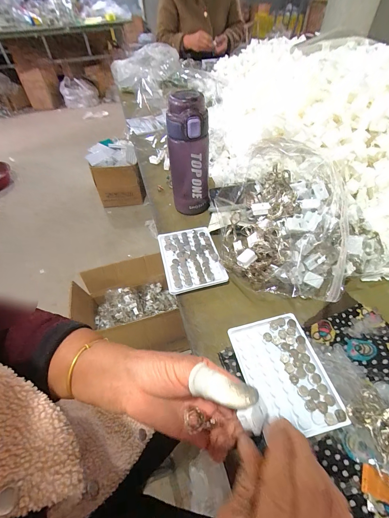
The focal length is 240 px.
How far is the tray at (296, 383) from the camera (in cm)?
29.0
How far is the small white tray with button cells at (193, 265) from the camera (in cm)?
41.4
